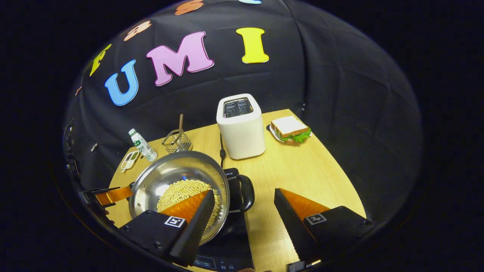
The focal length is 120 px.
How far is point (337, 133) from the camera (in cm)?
60.6
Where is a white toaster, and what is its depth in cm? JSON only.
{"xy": [240, 127], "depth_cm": 29.8}
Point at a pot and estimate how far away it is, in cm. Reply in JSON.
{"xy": [178, 172], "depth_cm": 26.6}
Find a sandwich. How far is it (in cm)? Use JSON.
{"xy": [290, 128], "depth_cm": 37.4}
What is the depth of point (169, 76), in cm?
50.3
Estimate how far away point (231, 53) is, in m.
0.495
